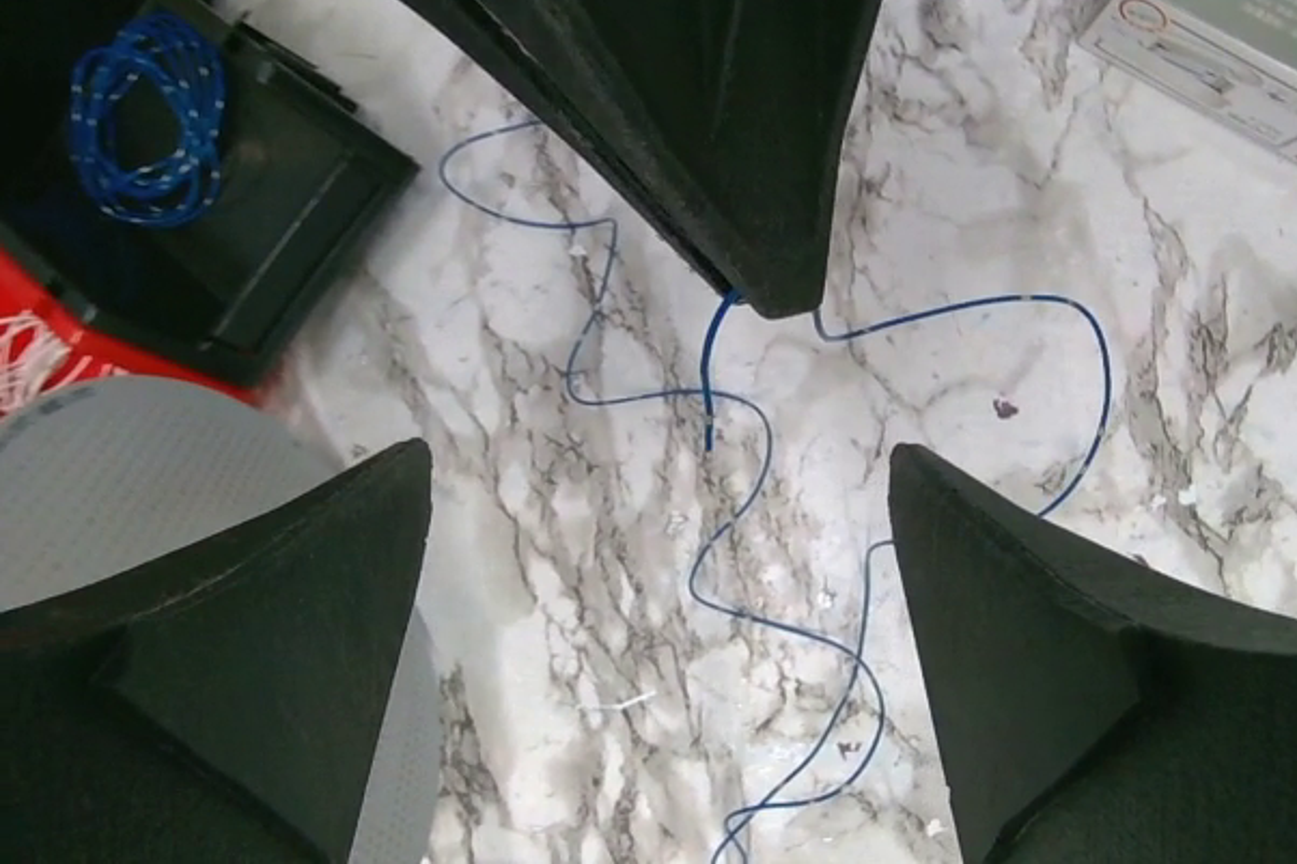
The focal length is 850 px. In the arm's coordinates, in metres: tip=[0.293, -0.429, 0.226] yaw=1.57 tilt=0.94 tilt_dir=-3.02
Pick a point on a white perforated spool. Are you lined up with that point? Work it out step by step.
White perforated spool: pixel (121, 470)
Going straight down, the gripper lands at: (762, 431)
Gap right in the image: about -0.188 m
Gap up in the image: about -0.009 m
Image right, in the arm's axes = (cos(yaw), sin(yaw)) = (cos(1.57), sin(1.57)) = (0.001, 1.000)
Image up, in the arm's axes = (-sin(yaw), cos(yaw)) = (-1.000, 0.001)
Move = gap right * image right + gap up * image up = -0.188 * (0.001, 1.000) + (-0.009) * (-1.000, 0.001) = (0.009, -0.188) m
New position = tip + move = (0.293, -0.429) + (0.009, -0.188) = (0.302, -0.617) m
Distance to move = sqrt(0.009^2 + (-0.188)^2) = 0.188 m
Lined up (within 0.02 m)? 0.188 >= 0.02, so no
